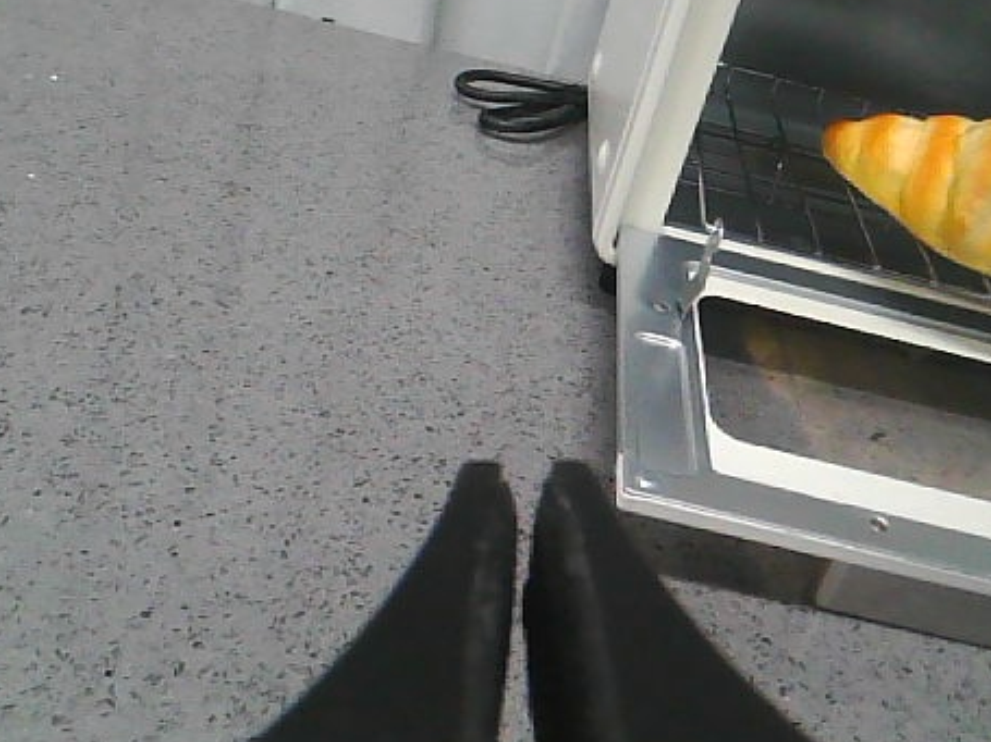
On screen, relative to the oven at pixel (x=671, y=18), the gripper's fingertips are lower.
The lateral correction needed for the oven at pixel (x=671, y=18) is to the right.
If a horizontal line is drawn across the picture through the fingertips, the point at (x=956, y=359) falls above it.
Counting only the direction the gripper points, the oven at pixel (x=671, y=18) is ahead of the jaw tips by 32 cm.
